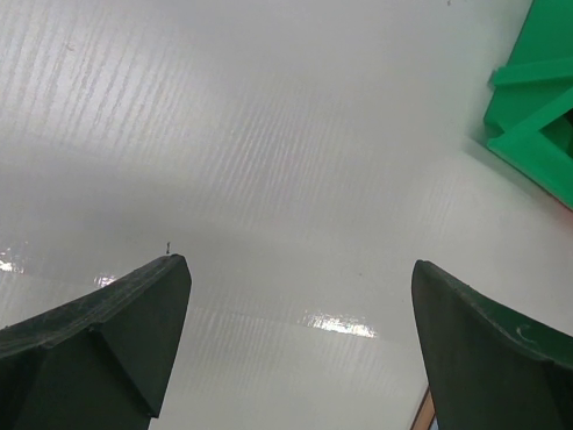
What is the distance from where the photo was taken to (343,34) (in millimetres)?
272

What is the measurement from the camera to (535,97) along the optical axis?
0.302m

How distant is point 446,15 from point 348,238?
16.6cm

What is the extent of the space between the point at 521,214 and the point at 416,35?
171 millimetres

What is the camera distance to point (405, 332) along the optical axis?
326 mm

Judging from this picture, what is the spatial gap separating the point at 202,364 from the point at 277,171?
12.0 cm

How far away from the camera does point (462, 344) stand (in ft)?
0.313

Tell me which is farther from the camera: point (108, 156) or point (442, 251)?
point (442, 251)

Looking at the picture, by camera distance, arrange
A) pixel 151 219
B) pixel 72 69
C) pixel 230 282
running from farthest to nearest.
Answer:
pixel 230 282 > pixel 151 219 > pixel 72 69

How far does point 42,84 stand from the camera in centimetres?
21.4

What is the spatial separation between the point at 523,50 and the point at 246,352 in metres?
0.286

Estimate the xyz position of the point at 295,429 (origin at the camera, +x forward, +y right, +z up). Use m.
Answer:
(0.300, 0.006, -0.142)

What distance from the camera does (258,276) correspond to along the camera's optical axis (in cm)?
27.3

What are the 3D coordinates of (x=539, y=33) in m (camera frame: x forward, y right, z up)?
(0.317, 0.184, 0.132)

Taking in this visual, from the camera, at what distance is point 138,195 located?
239mm

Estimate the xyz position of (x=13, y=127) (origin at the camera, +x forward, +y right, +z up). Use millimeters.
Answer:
(212, -124, 40)

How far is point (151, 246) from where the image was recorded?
0.804 feet

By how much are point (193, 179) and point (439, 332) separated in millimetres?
170

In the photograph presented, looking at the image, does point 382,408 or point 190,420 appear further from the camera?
point 382,408

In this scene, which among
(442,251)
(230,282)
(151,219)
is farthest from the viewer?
(442,251)

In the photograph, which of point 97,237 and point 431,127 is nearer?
point 97,237

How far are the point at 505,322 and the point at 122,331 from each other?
3.17 inches

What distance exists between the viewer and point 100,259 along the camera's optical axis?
236 mm
